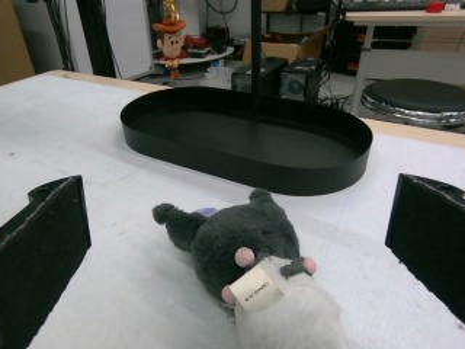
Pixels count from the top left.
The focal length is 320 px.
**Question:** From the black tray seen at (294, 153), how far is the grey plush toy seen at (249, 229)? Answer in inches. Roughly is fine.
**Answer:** Just about 8 in.

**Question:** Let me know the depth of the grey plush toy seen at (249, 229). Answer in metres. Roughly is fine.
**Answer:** Roughly 0.17 m from the viewpoint.

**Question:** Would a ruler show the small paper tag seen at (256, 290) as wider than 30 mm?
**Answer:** no

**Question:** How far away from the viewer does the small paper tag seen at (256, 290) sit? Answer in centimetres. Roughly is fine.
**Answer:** 14 cm.

